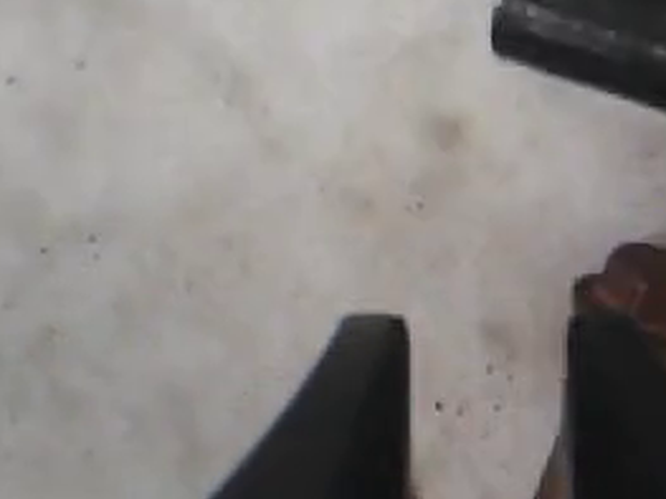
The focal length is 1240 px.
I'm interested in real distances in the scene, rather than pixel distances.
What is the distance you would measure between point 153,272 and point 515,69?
0.231 feet

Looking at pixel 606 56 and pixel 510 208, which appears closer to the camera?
pixel 606 56

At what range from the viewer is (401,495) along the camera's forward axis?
11.0cm

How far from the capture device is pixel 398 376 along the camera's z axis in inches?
4.13

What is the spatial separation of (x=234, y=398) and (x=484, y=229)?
0.171 ft

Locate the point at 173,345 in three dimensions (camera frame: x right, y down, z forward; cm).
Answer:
(-2.5, 1.5, 21.2)

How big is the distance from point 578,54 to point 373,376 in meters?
0.073

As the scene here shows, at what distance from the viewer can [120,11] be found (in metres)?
0.202

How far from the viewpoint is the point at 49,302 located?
0.220 metres

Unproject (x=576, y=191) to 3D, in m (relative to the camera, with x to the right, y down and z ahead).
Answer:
(0.035, -0.008, 0.179)

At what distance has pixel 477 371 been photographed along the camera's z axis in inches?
7.55

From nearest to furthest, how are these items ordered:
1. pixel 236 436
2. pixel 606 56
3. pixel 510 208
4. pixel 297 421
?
pixel 297 421 < pixel 606 56 < pixel 510 208 < pixel 236 436

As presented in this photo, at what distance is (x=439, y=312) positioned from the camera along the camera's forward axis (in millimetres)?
192

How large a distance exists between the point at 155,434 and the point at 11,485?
0.100ft

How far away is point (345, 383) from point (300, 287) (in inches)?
3.91

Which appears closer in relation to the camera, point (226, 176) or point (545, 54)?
point (545, 54)

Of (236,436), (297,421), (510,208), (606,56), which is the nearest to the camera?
(297,421)

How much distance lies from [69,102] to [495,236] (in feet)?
0.245

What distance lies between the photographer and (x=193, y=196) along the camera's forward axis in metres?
0.204

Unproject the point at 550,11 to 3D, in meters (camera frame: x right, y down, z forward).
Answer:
(0.028, -0.031, 0.158)

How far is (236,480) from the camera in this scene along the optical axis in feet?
0.295

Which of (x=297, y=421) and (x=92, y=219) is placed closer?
(x=297, y=421)

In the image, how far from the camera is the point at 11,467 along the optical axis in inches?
9.05
